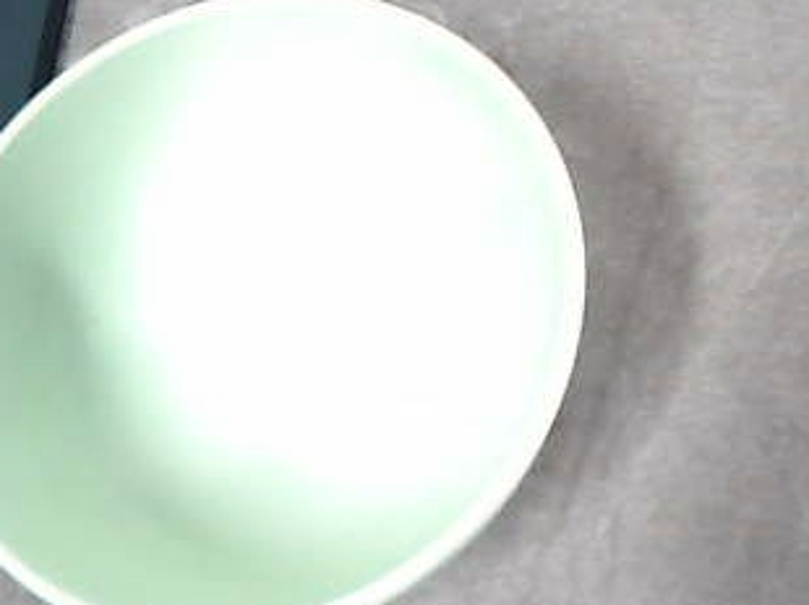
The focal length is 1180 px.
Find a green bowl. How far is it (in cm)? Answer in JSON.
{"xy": [254, 301], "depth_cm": 29.4}
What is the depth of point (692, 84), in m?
0.280
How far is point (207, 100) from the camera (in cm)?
26.7
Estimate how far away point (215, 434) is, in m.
0.288
